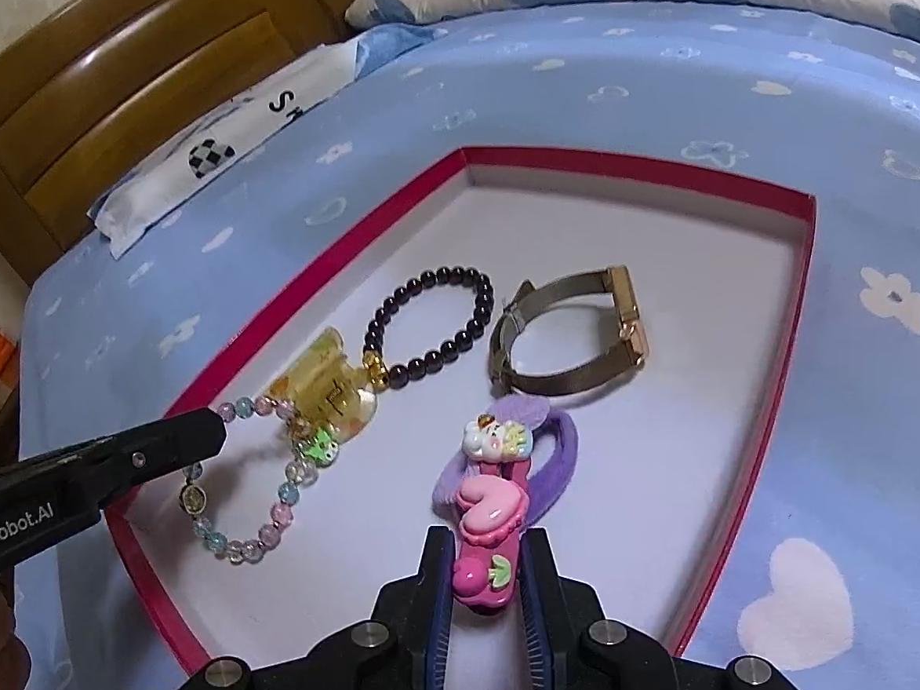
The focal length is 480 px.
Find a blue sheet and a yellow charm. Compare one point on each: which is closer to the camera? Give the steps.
Blue sheet: at (878, 414), depth ≈ 12.9 cm
Yellow charm: at (334, 393), depth ≈ 18.4 cm
Depths: 12.9 < 18.4
Answer: blue sheet
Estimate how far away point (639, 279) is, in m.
0.197
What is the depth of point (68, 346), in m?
0.393
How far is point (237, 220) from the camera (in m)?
0.412
